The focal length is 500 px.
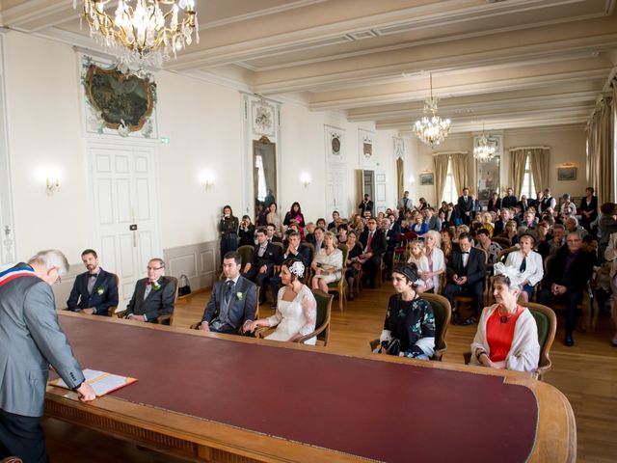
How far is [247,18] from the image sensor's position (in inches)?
266

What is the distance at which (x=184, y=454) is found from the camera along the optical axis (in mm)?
2242

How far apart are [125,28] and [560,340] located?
5522mm

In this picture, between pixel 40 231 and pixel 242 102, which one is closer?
pixel 40 231

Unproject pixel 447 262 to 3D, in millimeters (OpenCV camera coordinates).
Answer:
(1945, 438, 6977)

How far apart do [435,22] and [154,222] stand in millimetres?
5302

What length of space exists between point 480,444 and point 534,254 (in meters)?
4.74

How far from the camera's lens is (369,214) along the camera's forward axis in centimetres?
1166

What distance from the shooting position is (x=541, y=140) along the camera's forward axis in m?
21.3

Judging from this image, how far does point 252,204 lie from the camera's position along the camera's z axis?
420 inches

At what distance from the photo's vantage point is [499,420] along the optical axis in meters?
2.18

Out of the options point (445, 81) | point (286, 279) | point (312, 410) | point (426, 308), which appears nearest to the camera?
point (312, 410)

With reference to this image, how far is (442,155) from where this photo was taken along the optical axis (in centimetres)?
2288

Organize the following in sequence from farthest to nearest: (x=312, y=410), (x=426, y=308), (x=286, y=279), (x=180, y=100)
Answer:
1. (x=180, y=100)
2. (x=286, y=279)
3. (x=426, y=308)
4. (x=312, y=410)

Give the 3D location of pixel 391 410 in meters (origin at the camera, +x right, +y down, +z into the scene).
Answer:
(0.38, 0.82, 2.29)

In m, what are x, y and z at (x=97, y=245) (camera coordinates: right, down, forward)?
(-3.12, 0.21, 7.39)

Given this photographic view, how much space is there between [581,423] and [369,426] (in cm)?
246

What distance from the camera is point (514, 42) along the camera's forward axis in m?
7.82

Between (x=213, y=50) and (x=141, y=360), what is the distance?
5675 mm

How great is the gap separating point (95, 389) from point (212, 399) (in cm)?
67

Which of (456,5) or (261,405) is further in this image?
(456,5)

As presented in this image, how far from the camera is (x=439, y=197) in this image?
23000mm

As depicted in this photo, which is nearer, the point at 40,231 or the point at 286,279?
the point at 286,279
